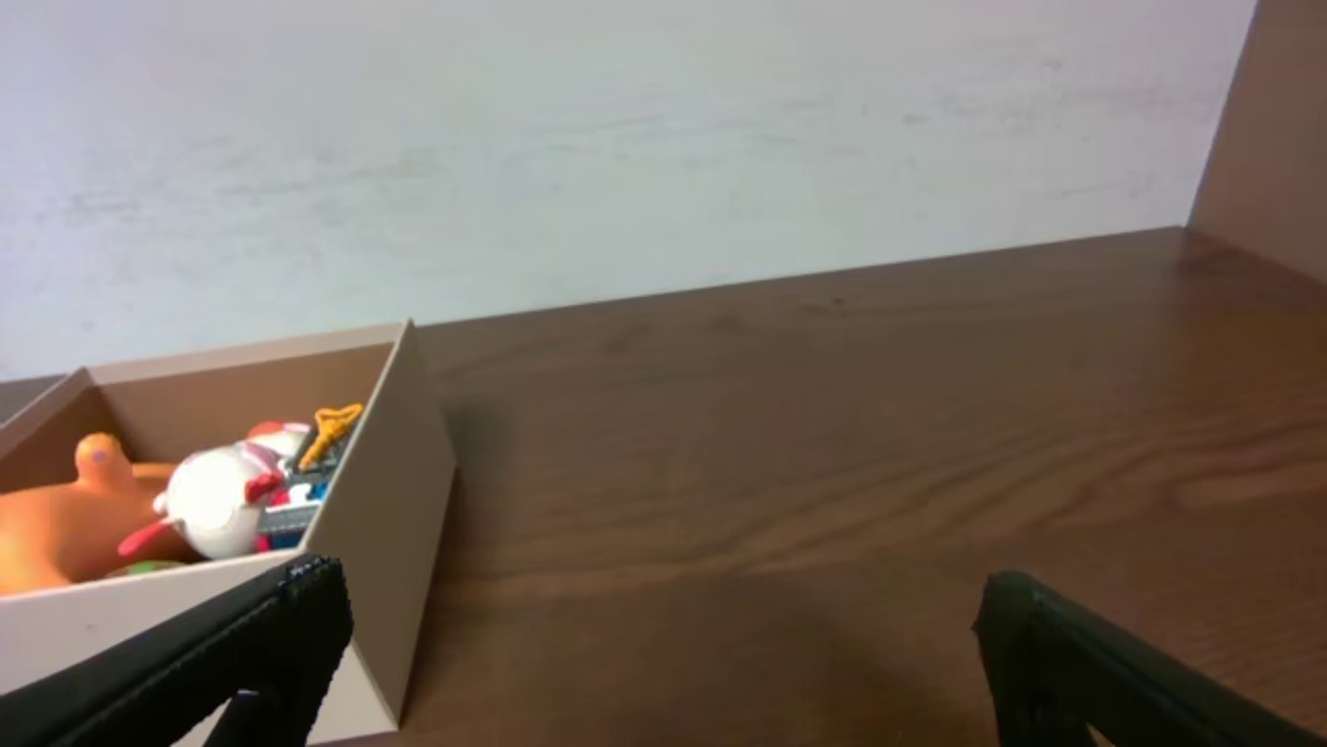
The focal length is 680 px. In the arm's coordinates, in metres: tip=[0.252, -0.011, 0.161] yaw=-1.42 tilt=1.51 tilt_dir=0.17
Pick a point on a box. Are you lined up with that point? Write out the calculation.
Box: pixel (181, 403)
Spot straight below the gripper: below the picture
Gap right in the picture ≈ -0.289 m
Gap up in the picture ≈ 0.255 m
Picture right, in the arm's axes = (cos(yaw), sin(yaw)) = (cos(-1.42), sin(-1.42)) = (0.150, -0.989)
Picture up, in the arm's axes = (-sin(yaw), cos(yaw)) = (0.989, 0.150)
Move = gap right × picture right + gap up × picture up = -0.289 × (0.150, -0.989) + 0.255 × (0.989, 0.150) = (0.209, 0.324) m
Target = tip + move = (0.252, -0.011) + (0.209, 0.324) = (0.461, 0.313) m
Length of the move = √(0.209² + 0.324²) = 0.386 m
Lined up (within 0.02 m)? 0.386 ≥ 0.02, so no
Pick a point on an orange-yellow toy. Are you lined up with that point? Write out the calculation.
Orange-yellow toy: pixel (67, 521)
Spot straight below the gripper: below the picture
Gap right in the picture ≈ -0.263 m
Gap up in the picture ≈ 0.146 m
Picture right, in the arm's axes = (cos(yaw), sin(yaw)) = (cos(-1.42), sin(-1.42)) = (0.150, -0.989)
Picture up, in the arm's axes = (-sin(yaw), cos(yaw)) = (0.989, 0.150)
Move = gap right × picture right + gap up × picture up = -0.263 × (0.150, -0.989) + 0.146 × (0.989, 0.150) = (0.105, 0.282) m
Target = tip + move = (0.252, -0.011) + (0.105, 0.282) = (0.357, 0.271) m
Length of the move = √(0.105² + 0.282²) = 0.301 m
Lined up (within 0.02 m)? 0.301 ≥ 0.02, so no
